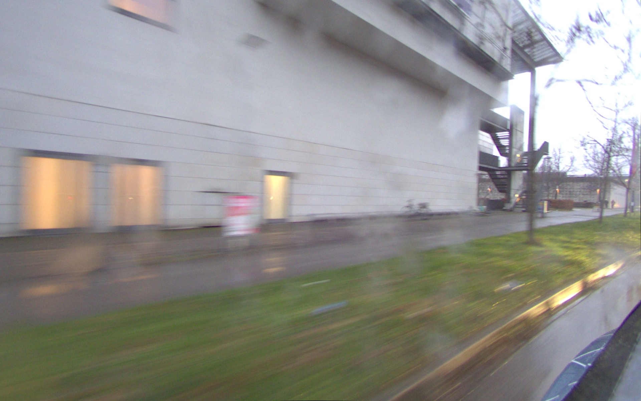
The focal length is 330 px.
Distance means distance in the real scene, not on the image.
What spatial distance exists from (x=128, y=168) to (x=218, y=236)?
360cm

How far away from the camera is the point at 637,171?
2990 centimetres

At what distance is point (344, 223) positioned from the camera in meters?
14.5

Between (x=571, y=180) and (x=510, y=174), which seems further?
(x=571, y=180)

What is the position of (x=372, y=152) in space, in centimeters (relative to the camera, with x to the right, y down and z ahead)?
(310, -230, 1813)

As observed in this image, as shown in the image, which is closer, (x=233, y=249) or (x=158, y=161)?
(x=233, y=249)

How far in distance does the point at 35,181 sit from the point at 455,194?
24.2 m

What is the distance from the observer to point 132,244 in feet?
25.8

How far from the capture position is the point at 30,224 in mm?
8645

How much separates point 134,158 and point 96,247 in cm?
362

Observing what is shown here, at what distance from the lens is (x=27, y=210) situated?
8599 mm

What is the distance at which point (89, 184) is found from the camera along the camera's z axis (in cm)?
947

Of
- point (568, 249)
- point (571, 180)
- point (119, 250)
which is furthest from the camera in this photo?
point (571, 180)

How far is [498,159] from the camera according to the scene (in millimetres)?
32216

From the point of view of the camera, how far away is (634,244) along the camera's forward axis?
10005mm

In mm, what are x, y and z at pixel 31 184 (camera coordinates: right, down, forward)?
(-7411, -301, 8628)

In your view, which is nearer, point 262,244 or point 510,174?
point 262,244

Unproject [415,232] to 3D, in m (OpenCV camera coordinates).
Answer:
(3.68, 1.26, 12.35)

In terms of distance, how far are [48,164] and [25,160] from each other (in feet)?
1.60

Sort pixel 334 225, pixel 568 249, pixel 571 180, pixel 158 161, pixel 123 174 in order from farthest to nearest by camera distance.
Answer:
pixel 571 180
pixel 334 225
pixel 158 161
pixel 123 174
pixel 568 249

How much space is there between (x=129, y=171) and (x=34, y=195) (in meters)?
2.31

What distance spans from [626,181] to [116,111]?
35.9 meters

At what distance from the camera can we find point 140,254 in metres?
6.88
